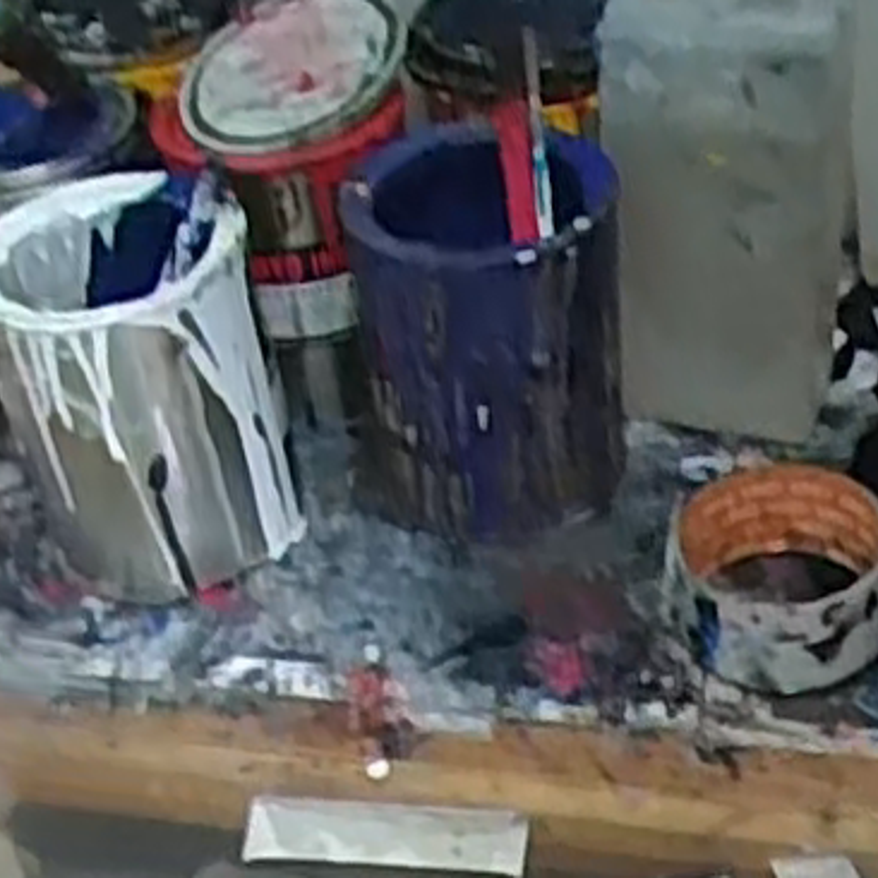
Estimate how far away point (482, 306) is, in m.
0.633
